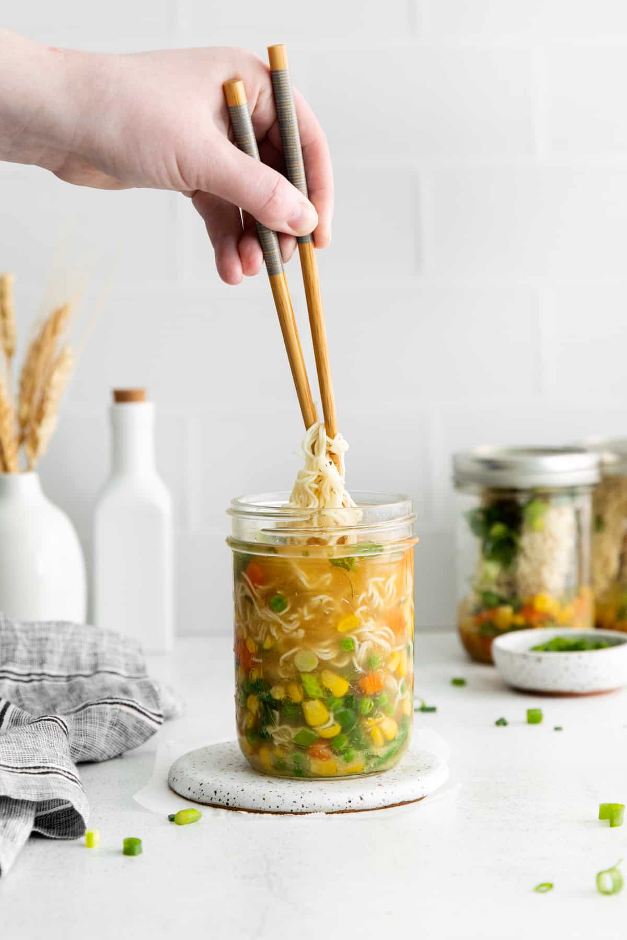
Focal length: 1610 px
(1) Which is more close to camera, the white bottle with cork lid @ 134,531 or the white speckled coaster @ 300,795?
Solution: The white speckled coaster
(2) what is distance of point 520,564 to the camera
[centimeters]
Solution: 98.7 centimeters
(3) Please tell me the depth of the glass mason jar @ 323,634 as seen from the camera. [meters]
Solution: 0.705 meters
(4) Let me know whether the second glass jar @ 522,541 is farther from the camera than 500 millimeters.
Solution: Yep
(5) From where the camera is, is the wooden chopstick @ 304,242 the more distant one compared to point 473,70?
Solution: Nope
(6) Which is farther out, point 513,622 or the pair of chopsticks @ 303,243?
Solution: Point 513,622
